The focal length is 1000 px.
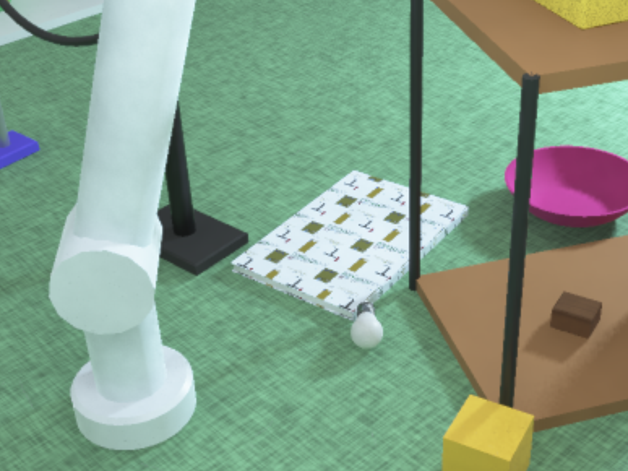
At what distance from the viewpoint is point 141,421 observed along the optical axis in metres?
0.782

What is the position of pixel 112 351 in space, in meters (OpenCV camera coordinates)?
(-0.154, 0.089, 0.766)

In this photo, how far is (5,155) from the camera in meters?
1.197

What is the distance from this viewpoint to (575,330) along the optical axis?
0.867m

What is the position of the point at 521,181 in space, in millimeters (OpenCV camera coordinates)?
(136, -36, 654)

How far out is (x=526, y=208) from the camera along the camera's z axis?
666 millimetres

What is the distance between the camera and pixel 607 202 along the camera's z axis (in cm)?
106.5

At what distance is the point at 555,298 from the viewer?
3.006 ft

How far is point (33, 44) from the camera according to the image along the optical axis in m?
1.522

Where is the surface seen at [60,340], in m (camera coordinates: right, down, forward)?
(-0.233, 0.096, 0.921)

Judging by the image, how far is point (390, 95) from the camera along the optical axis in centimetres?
131.8

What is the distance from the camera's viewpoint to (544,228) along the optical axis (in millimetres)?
1037
